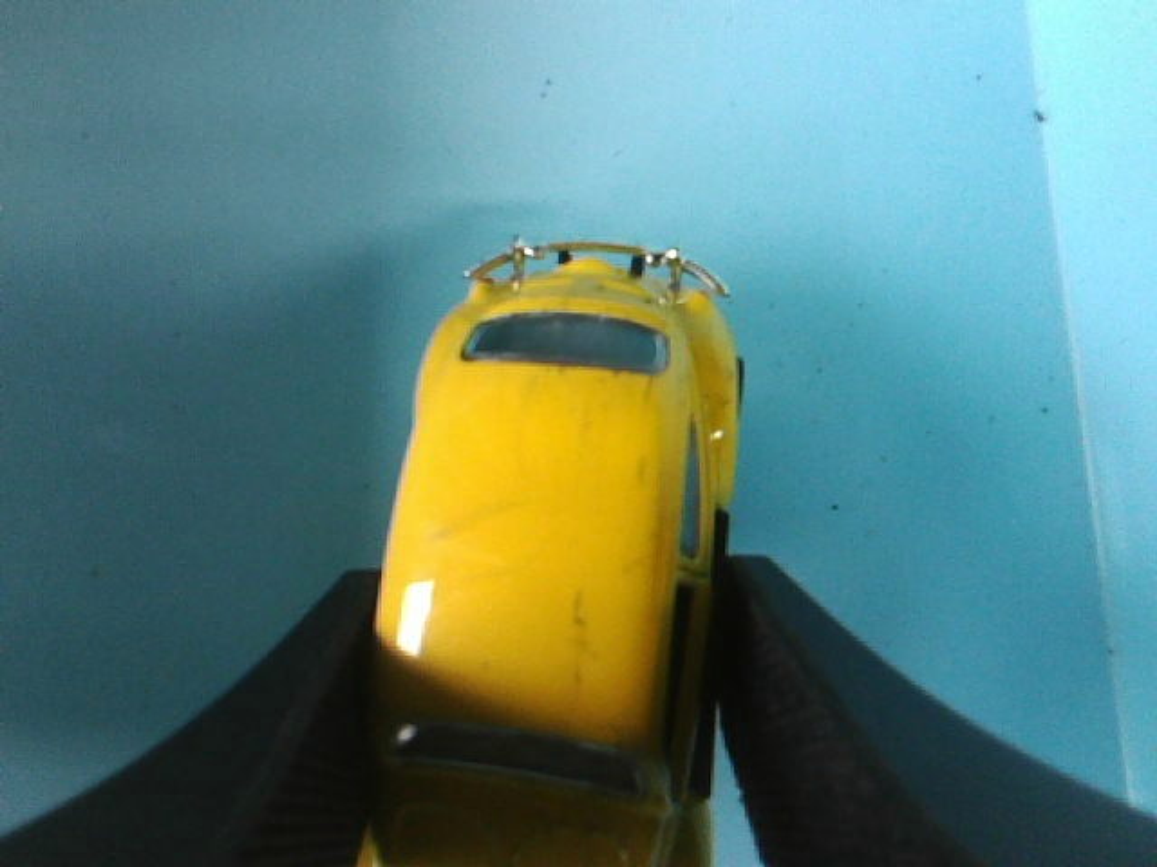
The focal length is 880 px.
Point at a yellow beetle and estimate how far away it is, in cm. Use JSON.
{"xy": [545, 708], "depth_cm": 8.6}
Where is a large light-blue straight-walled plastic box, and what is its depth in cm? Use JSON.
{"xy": [250, 190], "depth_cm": 17.3}
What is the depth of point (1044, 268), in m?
0.18
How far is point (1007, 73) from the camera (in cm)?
18.4
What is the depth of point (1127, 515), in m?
0.16
